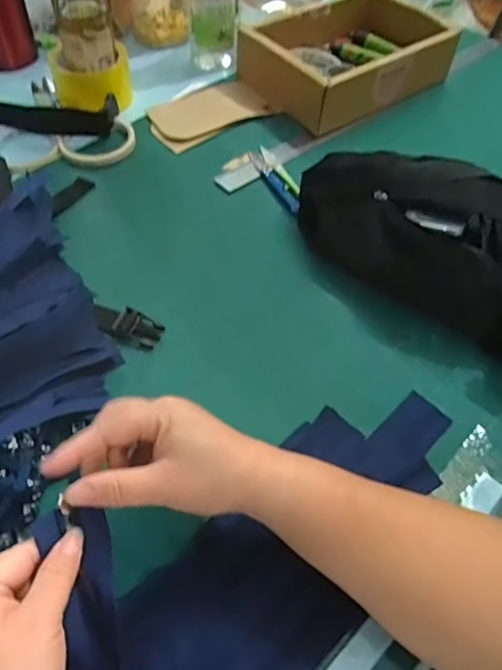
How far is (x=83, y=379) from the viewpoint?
0.444 metres

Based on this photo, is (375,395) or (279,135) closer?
(375,395)

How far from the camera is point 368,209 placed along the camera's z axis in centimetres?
50.2

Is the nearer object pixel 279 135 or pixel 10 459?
pixel 10 459

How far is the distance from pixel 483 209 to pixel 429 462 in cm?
23.2

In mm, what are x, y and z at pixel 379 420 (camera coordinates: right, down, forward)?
(104, 70, 438)

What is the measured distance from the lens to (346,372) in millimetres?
477

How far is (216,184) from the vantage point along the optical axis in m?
0.612

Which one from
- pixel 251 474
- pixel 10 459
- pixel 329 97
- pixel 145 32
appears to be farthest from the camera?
pixel 145 32

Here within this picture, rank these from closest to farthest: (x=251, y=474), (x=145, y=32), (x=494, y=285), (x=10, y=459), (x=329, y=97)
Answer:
(x=251, y=474), (x=10, y=459), (x=494, y=285), (x=329, y=97), (x=145, y=32)

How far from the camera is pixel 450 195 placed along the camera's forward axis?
504 mm

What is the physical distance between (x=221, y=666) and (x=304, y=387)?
0.228m

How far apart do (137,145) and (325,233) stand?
10.63 inches

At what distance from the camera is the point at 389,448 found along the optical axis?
0.427 meters

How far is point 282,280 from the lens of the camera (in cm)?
53.3

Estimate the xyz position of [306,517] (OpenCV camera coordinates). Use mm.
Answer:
(33, 107, 312)

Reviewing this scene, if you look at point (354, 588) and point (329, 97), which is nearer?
point (354, 588)

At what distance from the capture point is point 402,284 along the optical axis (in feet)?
1.616

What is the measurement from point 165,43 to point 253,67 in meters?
0.173

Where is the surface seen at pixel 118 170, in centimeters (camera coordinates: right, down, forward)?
(-15.4, -19.0, 62.5)

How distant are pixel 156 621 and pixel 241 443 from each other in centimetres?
12.4

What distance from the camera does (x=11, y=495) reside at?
1.185 feet

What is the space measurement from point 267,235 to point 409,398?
0.223 m
